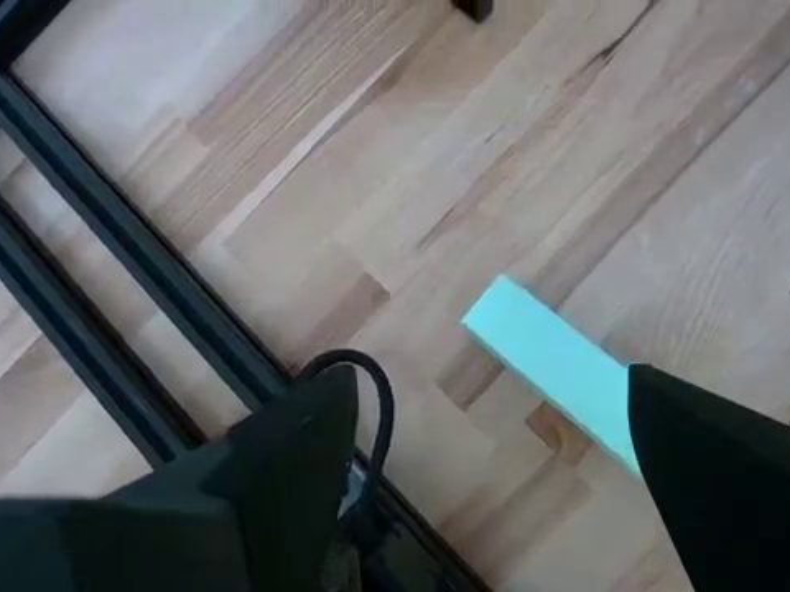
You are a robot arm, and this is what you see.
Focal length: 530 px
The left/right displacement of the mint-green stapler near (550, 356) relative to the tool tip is 1.2 inches right.
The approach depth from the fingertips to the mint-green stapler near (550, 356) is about 3.6 inches.
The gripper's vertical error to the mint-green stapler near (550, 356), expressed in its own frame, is 1.4 inches down.
